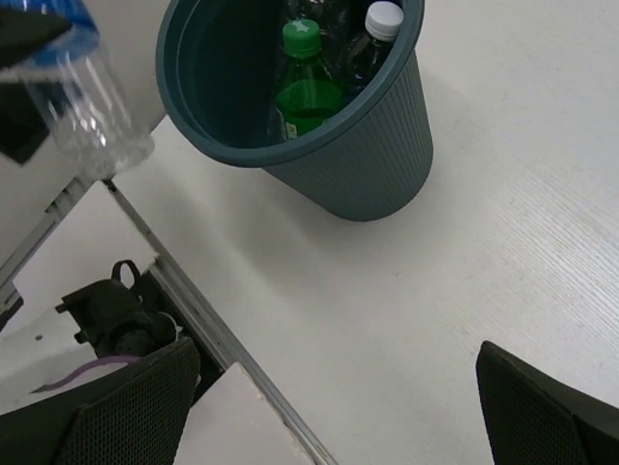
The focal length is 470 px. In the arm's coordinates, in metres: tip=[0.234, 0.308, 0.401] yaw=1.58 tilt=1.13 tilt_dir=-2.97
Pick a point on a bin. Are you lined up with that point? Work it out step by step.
Bin: pixel (368, 156)
Spot straight below the gripper: (469, 382)
Gap right in the picture ≈ -0.060 m
Gap up in the picture ≈ 0.189 m
Picture right, in the arm's axes = (cos(yaw), sin(yaw)) = (cos(1.58), sin(1.58)) = (-0.009, 1.000)
Picture up, in the arm's axes = (-sin(yaw), cos(yaw)) = (-1.000, -0.009)
Move = gap right * picture right + gap up * picture up = -0.060 * (-0.009, 1.000) + 0.189 * (-1.000, -0.009) = (-0.188, -0.062) m
Goal = tip + move = (0.234, 0.308) + (-0.188, -0.062) = (0.046, 0.246) m
Distance to move = sqrt((-0.188)^2 + (-0.062)^2) = 0.198 m
Lined up (within 0.02 m)? 0.198 >= 0.02, so no
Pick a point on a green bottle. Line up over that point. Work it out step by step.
Green bottle: pixel (298, 72)
Spot straight below the gripper: (469, 382)
Gap right in the picture ≈ -0.107 m
Gap up in the picture ≈ 0.252 m
Picture right, in the arm's axes = (cos(yaw), sin(yaw)) = (cos(1.58), sin(1.58)) = (-0.009, 1.000)
Picture up, in the arm's axes = (-sin(yaw), cos(yaw)) = (-1.000, -0.009)
Move = gap right * picture right + gap up * picture up = -0.107 * (-0.009, 1.000) + 0.252 * (-1.000, -0.009) = (-0.251, -0.109) m
Goal = tip + move = (0.234, 0.308) + (-0.251, -0.109) = (-0.017, 0.199) m
Distance to move = sqrt((-0.251)^2 + (-0.109)^2) = 0.274 m
Lined up to begin with (within 0.02 m)? 0.274 >= 0.02, so no
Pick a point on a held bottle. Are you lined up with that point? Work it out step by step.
Held bottle: pixel (80, 102)
Spot straight below the gripper: (469, 382)
Gap right in the picture ≈ -0.235 m
Gap up in the picture ≈ 0.192 m
Picture right, in the arm's axes = (cos(yaw), sin(yaw)) = (cos(1.58), sin(1.58)) = (-0.009, 1.000)
Picture up, in the arm's axes = (-sin(yaw), cos(yaw)) = (-1.000, -0.009)
Move = gap right * picture right + gap up * picture up = -0.235 * (-0.009, 1.000) + 0.192 * (-1.000, -0.009) = (-0.190, -0.237) m
Goal = tip + move = (0.234, 0.308) + (-0.190, -0.237) = (0.044, 0.071) m
Distance to move = sqrt((-0.190)^2 + (-0.237)^2) = 0.304 m
Lined up (within 0.02 m)? 0.304 >= 0.02, so no
